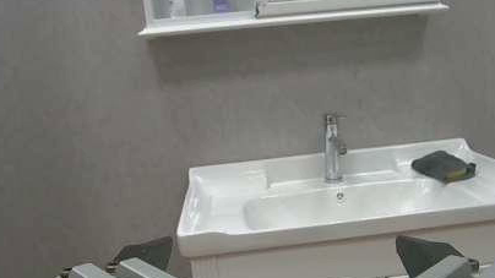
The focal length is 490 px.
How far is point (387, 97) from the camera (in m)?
1.310
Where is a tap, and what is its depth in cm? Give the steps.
Pixel: (336, 147)
Edges: (335, 114), (335, 181)
Size in pixels = 181 − 114 = 67 px
Physical size ≈ 17.9 cm
Distance = focal length × physical size ÷ size in pixels = 490 × 17.9 ÷ 67 = 130.9 cm
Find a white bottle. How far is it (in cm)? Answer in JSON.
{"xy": [178, 9], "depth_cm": 115.4}
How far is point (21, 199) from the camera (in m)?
1.274
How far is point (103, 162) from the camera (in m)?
1.274
